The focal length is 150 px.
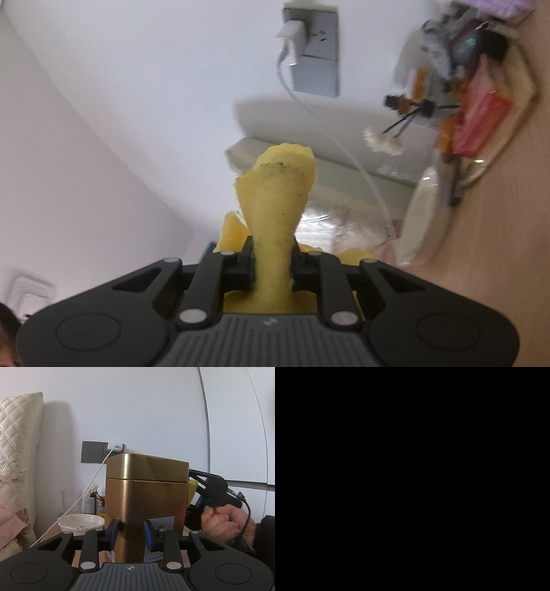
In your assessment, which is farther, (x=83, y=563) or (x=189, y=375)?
(x=189, y=375)

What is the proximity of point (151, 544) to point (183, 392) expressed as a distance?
827mm

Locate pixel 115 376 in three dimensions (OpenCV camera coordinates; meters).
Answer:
(-0.099, -0.519, 0.591)

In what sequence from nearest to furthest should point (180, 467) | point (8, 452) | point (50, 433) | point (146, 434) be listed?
point (180, 467), point (8, 452), point (50, 433), point (146, 434)

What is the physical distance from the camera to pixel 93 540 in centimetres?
8.2

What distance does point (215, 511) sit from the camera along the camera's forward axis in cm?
24.3

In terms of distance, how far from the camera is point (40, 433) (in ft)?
1.559

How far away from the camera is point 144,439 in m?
0.624

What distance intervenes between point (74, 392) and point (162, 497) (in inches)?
25.26

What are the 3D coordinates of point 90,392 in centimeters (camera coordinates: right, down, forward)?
(-20.9, -39.7, 55.3)

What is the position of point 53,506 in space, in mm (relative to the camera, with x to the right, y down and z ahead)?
(-329, 105, 496)

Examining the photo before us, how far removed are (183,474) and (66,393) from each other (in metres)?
0.640

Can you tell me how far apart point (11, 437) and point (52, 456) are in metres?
0.194

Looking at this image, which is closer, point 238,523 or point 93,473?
point 238,523

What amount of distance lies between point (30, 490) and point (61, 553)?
48.3cm

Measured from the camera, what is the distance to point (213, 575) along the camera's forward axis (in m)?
0.046

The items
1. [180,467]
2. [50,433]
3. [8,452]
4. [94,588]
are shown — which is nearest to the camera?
[94,588]

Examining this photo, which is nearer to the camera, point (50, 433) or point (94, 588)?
point (94, 588)

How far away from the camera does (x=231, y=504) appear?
0.244 m

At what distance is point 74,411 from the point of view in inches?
20.92

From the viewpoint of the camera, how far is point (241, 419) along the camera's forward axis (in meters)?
0.486

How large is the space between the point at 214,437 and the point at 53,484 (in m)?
0.762

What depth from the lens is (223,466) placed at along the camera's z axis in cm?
58.5
